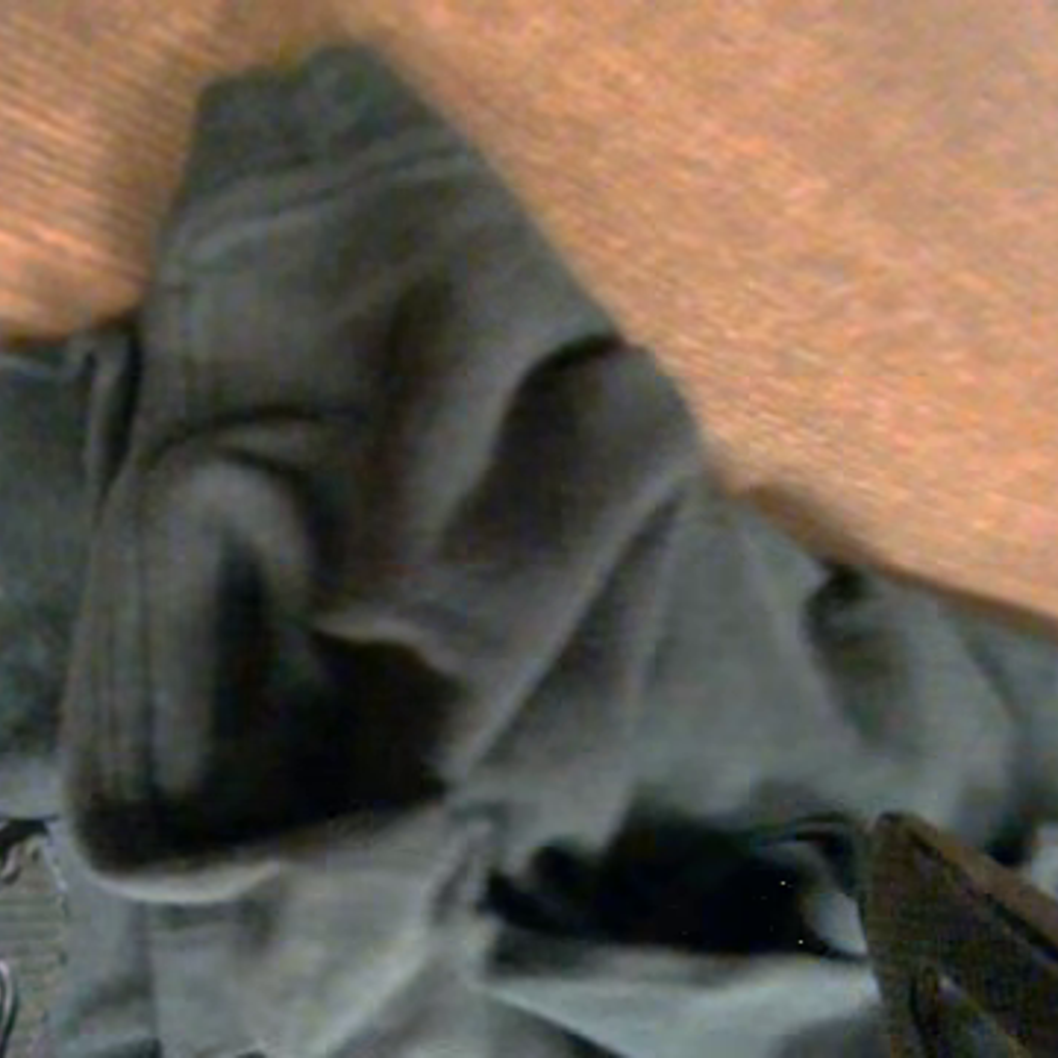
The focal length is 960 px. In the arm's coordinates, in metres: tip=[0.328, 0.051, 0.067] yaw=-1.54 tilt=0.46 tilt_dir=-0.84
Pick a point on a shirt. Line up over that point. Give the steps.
Shirt: at (380, 592)
Spot straight below the gripper: (324, 677)
Gap right in the image ≈ 0.008 m
Gap up in the image ≈ 0.015 m
Image right, in the arm's axes = (cos(yaw), sin(yaw)) = (cos(-1.54), sin(-1.54)) = (0.031, -1.000)
Image up, in the arm's axes = (-sin(yaw), cos(yaw)) = (1.000, 0.031)
Move = gap right × image right + gap up × image up = 0.008 × (0.031, -1.000) + 0.015 × (1.000, 0.031) = (0.015, -0.008) m
Target = tip + move = (0.328, 0.051) + (0.015, -0.008) = (0.343, 0.043) m
Distance to move = √(0.015² + (-0.008)²) = 0.017 m
Already lined up (within 0.02 m)? 0.017 < 0.02, so yes
